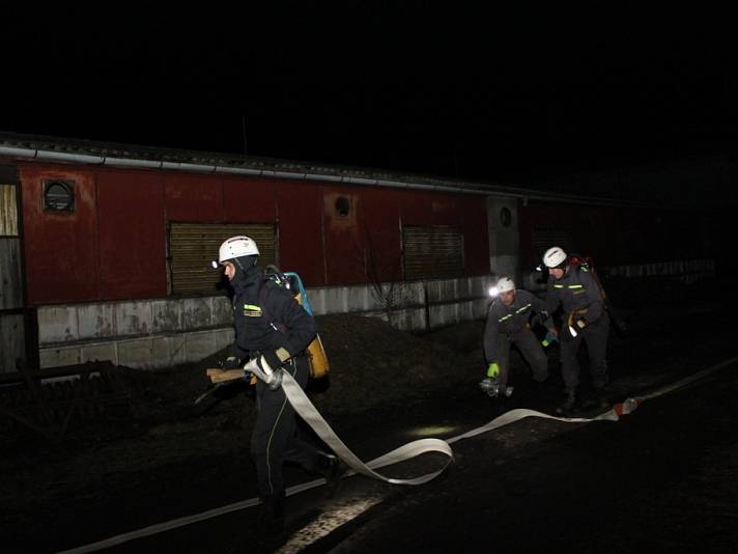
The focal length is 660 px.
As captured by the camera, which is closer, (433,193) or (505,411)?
(505,411)

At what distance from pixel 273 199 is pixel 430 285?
513cm

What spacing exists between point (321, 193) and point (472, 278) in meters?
5.67

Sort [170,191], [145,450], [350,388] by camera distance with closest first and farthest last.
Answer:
[145,450] → [350,388] → [170,191]

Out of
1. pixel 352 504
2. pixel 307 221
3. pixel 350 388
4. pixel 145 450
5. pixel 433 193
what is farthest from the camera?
pixel 433 193

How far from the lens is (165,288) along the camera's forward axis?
39.0ft

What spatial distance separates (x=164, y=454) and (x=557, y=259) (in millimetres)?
5205

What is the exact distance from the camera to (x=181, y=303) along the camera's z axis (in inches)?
473

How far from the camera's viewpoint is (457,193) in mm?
18206

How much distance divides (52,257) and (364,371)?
5.28 m

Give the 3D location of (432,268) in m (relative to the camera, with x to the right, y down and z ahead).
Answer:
(1.68, -0.23, 17.28)

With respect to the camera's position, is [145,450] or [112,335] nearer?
[145,450]

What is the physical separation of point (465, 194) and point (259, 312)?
563 inches

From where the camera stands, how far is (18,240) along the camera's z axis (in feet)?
33.6

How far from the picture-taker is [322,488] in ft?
18.3

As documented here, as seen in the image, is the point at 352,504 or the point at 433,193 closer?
the point at 352,504

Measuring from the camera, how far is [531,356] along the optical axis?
28.8 feet

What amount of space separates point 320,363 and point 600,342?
188 inches

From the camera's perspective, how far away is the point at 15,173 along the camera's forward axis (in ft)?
33.7

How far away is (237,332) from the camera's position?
5.03 metres

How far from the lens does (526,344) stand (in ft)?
28.6

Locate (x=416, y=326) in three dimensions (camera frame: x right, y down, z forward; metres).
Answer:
(1.18, 1.22, 16.31)

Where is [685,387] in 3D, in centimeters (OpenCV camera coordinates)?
(439, 153, 903)
